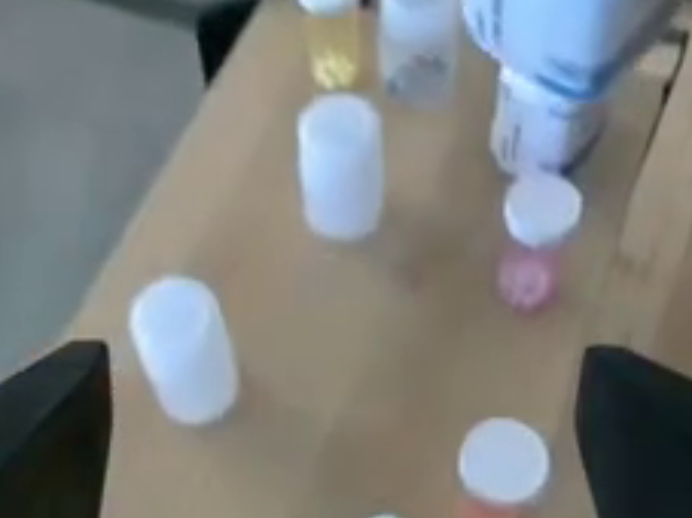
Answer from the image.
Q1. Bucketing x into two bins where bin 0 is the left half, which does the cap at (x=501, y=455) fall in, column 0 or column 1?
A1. column 1

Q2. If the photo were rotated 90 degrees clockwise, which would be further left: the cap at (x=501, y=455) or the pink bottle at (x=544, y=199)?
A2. the cap

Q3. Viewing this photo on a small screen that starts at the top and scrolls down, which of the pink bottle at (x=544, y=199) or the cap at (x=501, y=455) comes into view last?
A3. the cap

